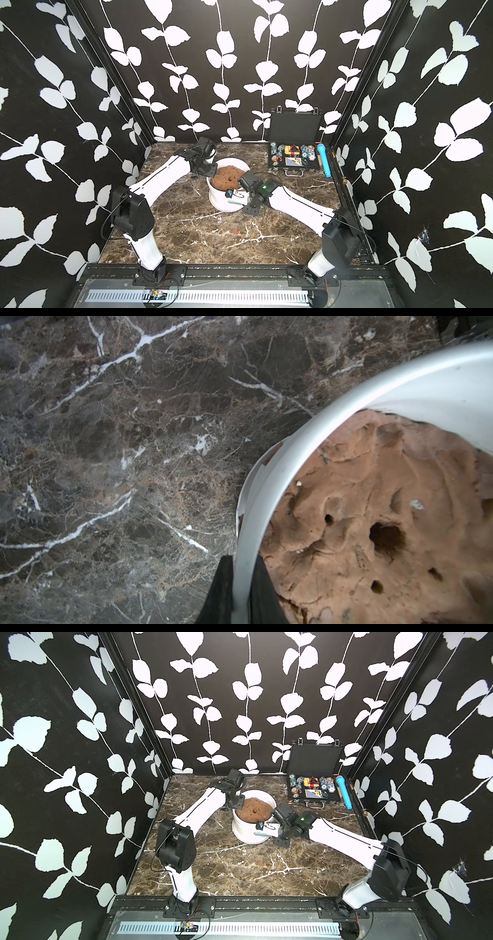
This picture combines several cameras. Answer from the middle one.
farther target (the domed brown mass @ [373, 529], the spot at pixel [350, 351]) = spot at pixel [350, 351]
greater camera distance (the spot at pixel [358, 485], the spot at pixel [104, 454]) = spot at pixel [104, 454]
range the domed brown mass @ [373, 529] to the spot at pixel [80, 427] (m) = 0.36
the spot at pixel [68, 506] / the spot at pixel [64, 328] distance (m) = 0.24
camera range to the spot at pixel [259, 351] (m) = 0.24
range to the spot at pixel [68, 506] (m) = 0.25
